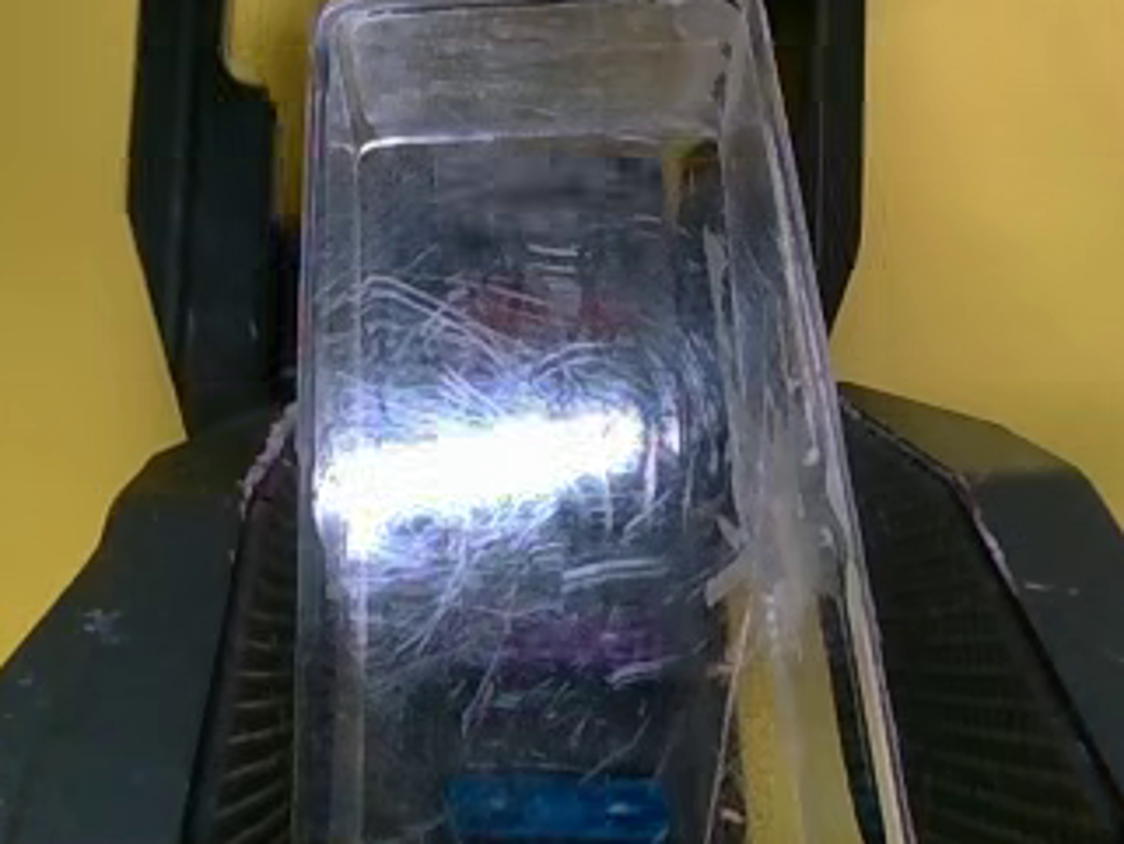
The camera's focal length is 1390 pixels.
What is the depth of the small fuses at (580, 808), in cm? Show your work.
Actual size ≈ 1.4 cm
Opposite edges: (449, 804), (666, 811)
Size in pixels = √((666 − 449)² + (811 − 804)²) = 217 px
Depth = focal length × actual size ÷ size in pixels = 1390 × 1.4 ÷ 217 = 9.0 cm
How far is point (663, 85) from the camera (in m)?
0.116
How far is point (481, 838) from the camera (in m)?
0.091
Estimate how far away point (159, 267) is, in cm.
13.6
